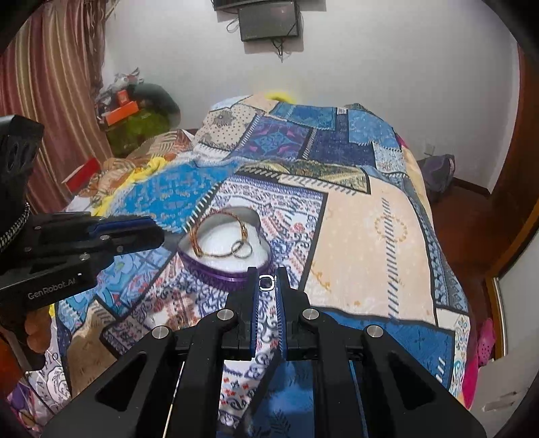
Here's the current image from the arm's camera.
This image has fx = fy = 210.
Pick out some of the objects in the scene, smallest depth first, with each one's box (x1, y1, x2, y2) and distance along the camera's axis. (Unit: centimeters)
- purple heart-shaped box: [178, 207, 272, 291], 19.0 cm
- brown bracelet: [190, 210, 253, 258], 22.3 cm
- patchwork blanket: [29, 95, 470, 437], 31.1 cm
- yellow cloth: [92, 157, 169, 216], 66.8 cm
- orange box: [116, 90, 130, 106], 109.6 cm
- orange box: [105, 101, 139, 126], 118.0 cm
- yellow cloth: [265, 91, 296, 104], 130.6 cm
- green bag: [105, 109, 169, 158], 132.0 cm

